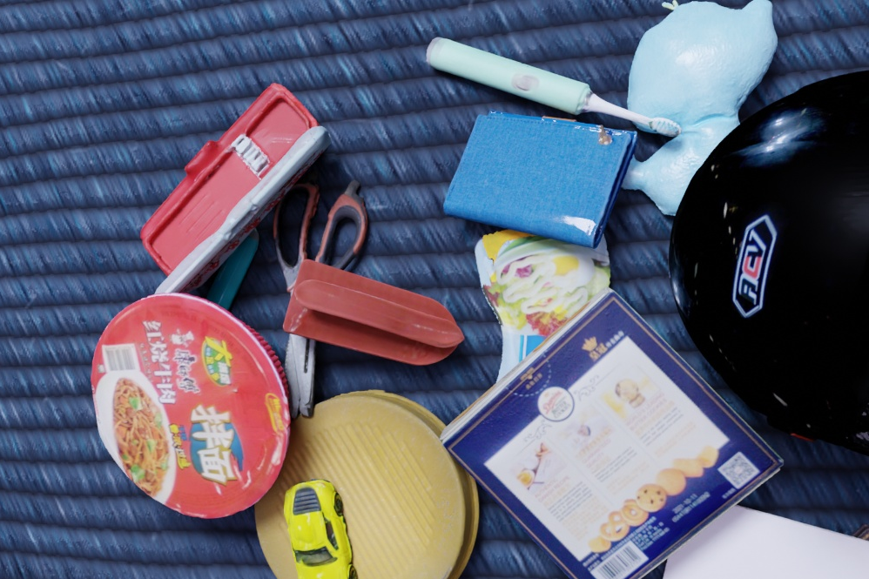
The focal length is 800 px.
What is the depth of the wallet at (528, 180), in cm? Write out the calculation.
Edge pixels: (462, 154), (620, 190)
True size across the view ≈ 13.1 cm
Apparent size = √((620 - 462)² + (190 - 154)²) = 162 px
Depth = focal length × true size / apparent size = 800 × 13.1 / 162 = 64.7 cm
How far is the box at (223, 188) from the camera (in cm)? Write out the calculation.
Edge pixels: (313, 116), (155, 292)
True size across the view ≈ 21.0 cm
Apparent size = √((313 - 155)² + (292 - 116)²) = 237 px
Depth = focal length × true size / apparent size = 800 × 21.0 / 237 = 70.9 cm
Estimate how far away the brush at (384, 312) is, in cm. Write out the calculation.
Edge pixels: (290, 292), (463, 340)
True size across the view ≈ 14.9 cm
Apparent size = √((463 - 290)² + (340 - 292)²) = 180 px
Depth = focal length × true size / apparent size = 800 × 14.9 / 180 = 66.2 cm
